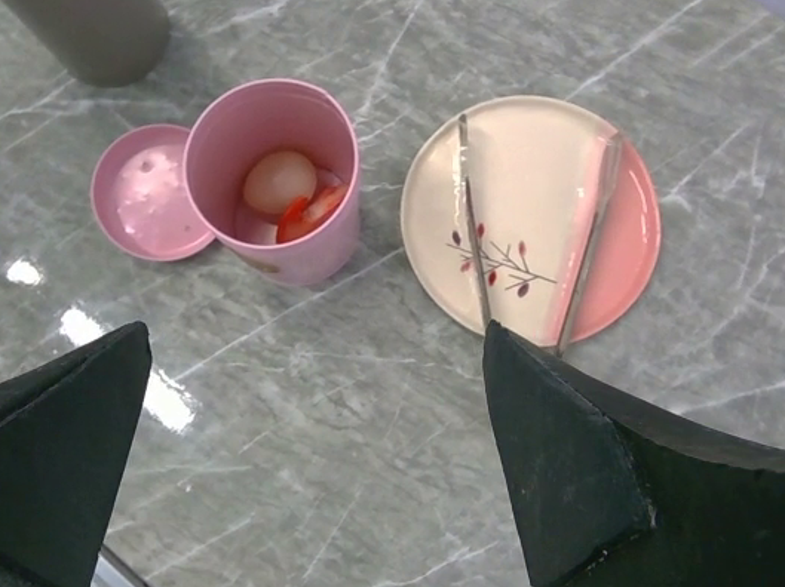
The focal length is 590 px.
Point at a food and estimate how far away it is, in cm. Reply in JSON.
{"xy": [281, 178], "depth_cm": 45.4}
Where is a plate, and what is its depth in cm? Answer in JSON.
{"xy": [534, 138], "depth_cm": 49.1}
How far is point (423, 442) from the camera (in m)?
0.461
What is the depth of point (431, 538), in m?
0.448
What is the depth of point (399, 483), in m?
0.456
